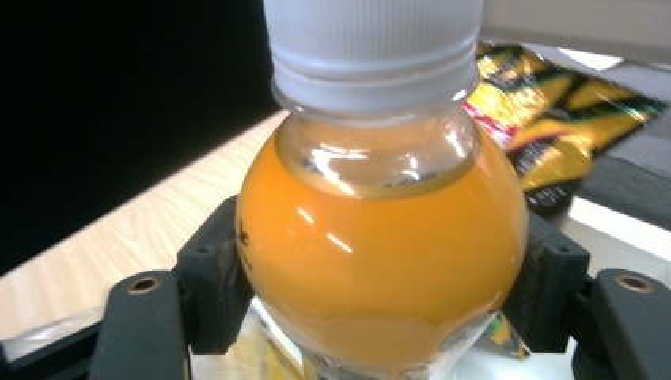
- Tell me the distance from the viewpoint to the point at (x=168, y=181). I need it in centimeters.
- About 49.6 centimeters.
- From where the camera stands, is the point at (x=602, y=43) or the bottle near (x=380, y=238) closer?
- The bottle near (x=380, y=238).
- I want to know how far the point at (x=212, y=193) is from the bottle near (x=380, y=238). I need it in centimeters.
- About 43.9 centimeters.
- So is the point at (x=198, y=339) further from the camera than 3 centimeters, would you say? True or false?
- True.
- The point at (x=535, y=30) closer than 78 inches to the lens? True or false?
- True.
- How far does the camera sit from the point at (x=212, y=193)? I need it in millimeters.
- About 461 millimeters.
